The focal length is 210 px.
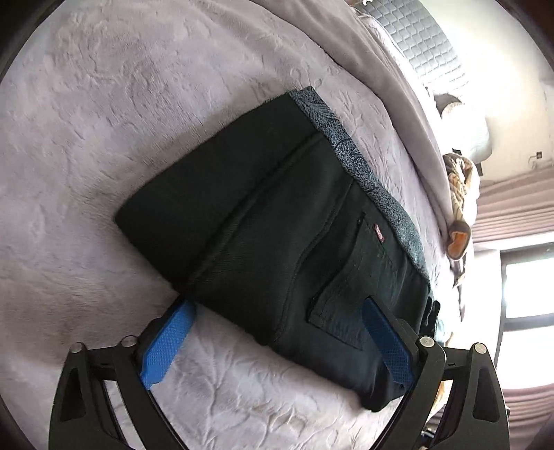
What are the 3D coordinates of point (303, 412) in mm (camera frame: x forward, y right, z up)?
(133, 21, -149)

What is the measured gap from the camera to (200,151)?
97 millimetres

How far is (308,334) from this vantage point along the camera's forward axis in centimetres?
12.3

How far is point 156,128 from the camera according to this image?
0.091m

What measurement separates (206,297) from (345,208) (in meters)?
0.117

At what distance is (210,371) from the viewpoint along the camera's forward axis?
99 millimetres

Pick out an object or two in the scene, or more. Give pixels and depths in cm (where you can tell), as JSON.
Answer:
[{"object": "small red tag", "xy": [379, 236]}, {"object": "back pocket", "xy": [347, 294], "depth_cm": 14.7}]

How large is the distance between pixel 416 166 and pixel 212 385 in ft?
1.414

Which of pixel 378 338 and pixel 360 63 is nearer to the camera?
pixel 378 338

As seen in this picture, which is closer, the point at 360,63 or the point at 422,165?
the point at 360,63

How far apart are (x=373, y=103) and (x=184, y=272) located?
0.294 m

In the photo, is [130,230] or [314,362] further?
[314,362]

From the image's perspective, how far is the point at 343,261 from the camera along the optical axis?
14.7cm

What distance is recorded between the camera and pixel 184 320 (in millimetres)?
89

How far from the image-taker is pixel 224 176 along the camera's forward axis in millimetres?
101

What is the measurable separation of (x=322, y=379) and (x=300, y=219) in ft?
0.446

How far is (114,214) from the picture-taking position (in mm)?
78

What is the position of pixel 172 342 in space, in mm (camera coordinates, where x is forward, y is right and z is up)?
(77, -46, -47)
